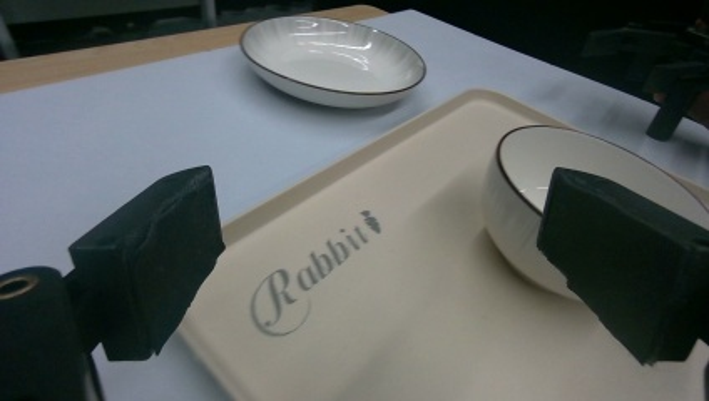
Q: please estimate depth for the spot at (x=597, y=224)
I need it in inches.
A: around 3.0in
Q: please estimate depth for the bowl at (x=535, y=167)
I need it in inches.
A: around 9.1in
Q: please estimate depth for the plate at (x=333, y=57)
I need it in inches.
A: around 16.0in
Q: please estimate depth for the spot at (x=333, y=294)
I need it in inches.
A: around 7.5in
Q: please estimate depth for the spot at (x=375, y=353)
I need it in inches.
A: around 6.7in
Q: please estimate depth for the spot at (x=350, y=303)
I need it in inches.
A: around 7.4in
